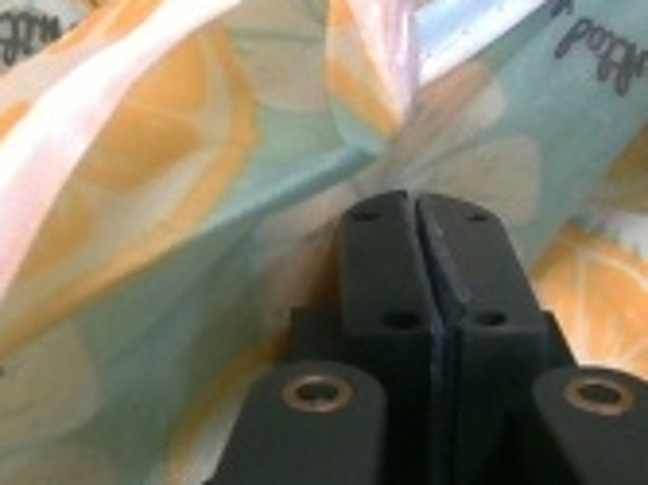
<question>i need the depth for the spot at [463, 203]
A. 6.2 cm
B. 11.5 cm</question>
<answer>B</answer>
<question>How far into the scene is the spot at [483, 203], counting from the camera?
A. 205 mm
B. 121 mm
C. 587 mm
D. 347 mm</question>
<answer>B</answer>
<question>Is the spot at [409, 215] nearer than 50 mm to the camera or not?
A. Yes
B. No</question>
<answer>B</answer>
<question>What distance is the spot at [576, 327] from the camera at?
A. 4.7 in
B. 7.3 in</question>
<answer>A</answer>
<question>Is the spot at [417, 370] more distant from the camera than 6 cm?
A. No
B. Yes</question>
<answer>B</answer>
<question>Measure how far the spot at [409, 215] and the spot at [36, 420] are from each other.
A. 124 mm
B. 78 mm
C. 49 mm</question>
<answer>C</answer>
